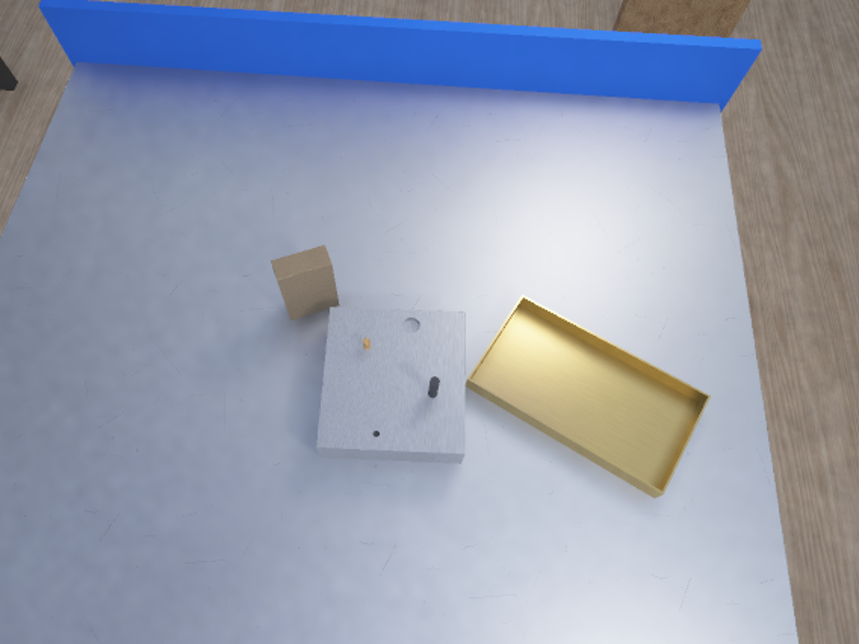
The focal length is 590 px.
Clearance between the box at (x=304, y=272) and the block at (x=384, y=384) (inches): 0.9 inches
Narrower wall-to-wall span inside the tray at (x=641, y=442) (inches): 5.5 inches
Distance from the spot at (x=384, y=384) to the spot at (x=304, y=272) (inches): 6.6 inches
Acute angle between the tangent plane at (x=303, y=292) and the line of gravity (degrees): 0°
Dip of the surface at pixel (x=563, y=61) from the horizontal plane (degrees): 90°
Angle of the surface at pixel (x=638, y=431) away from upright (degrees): 90°
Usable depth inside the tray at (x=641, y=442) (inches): 0.9 inches
